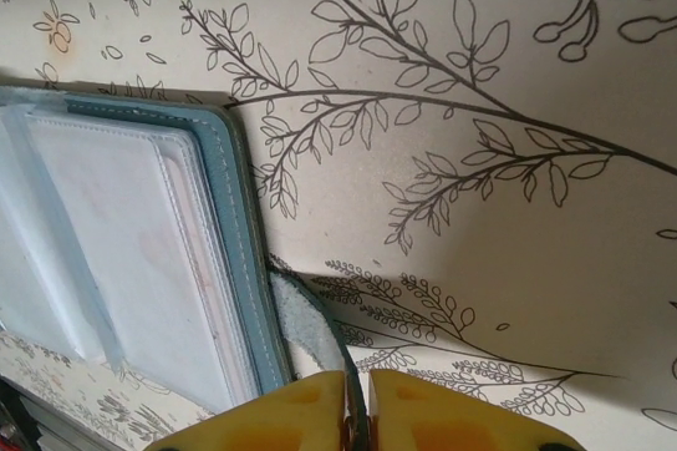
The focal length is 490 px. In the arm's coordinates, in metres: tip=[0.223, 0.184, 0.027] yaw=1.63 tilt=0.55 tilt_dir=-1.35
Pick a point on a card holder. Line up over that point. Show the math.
Card holder: at (137, 218)
Spot straight below the gripper: (400, 332)
Error right in the picture ≈ -0.070 m
Error up in the picture ≈ 0.013 m
Picture right, in the arm's axes = (cos(yaw), sin(yaw)) = (cos(1.63), sin(1.63)) = (-0.059, 0.998)
Picture up, in the arm's axes = (-sin(yaw), cos(yaw)) = (-0.998, -0.059)
Move = error right · picture right + error up · picture up = -0.070 · (-0.059, 0.998) + 0.013 · (-0.998, -0.059) = (-0.009, -0.071) m
New position = tip + move = (0.223, 0.184) + (-0.009, -0.071) = (0.214, 0.113) m
Length of the move = √((-0.009)² + (-0.071)²) = 0.072 m
Lined up before the move (within 0.02 m)? 0.072 ≥ 0.02, so no
